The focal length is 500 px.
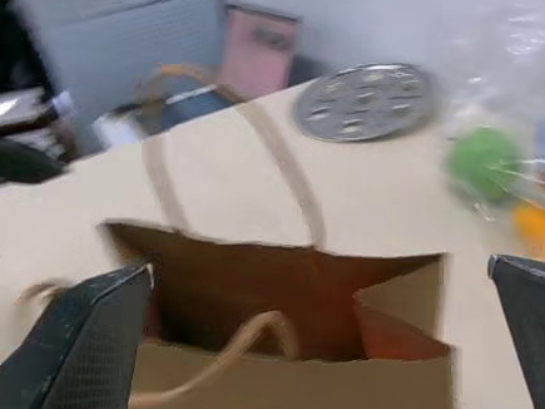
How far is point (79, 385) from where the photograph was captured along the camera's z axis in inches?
2.65

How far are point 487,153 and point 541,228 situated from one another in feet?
0.298

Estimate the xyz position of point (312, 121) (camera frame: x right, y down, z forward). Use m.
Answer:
(0.058, -0.122, 0.736)

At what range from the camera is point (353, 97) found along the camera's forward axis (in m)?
0.762

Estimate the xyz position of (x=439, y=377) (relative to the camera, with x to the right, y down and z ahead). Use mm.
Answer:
(60, 62, 176)

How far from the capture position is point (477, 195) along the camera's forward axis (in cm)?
48.8

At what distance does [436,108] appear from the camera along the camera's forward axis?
694 millimetres

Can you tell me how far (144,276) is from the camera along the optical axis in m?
0.101

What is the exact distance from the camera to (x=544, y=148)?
46.1 centimetres

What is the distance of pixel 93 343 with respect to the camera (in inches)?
2.85

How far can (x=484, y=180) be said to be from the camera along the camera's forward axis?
47.2 centimetres

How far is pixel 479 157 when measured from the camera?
1.557ft

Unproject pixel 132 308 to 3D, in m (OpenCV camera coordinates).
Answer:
(-0.026, 0.019, 0.092)
